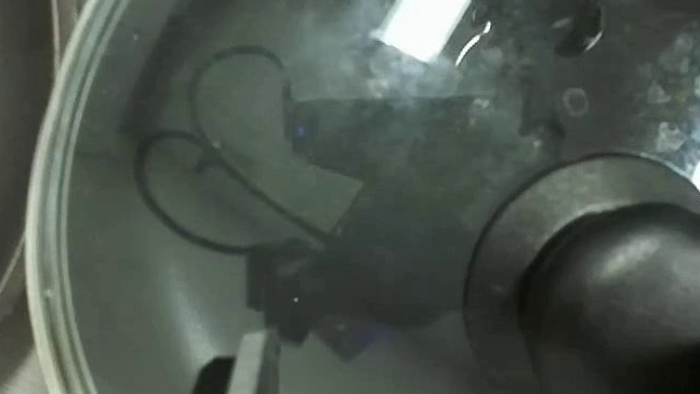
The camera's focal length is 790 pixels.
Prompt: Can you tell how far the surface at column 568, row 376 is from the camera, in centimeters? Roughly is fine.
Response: 15 cm

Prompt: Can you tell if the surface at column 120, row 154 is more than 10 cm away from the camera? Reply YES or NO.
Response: YES

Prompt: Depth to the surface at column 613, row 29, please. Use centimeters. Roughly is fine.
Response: 18 cm

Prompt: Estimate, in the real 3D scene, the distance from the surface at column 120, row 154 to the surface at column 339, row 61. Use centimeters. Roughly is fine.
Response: 6 cm

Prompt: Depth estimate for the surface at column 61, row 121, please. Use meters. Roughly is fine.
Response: 0.18 m

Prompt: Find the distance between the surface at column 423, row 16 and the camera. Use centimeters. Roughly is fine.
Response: 18 cm

